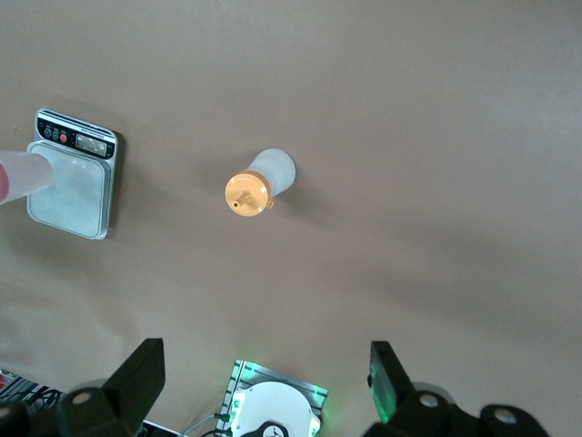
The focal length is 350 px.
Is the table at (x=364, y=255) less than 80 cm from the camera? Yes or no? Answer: Yes.
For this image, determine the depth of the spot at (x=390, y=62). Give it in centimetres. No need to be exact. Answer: The camera is 49 cm from the spot at (x=390, y=62).
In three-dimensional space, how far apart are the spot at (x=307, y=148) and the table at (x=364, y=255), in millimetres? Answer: It's about 199 mm.
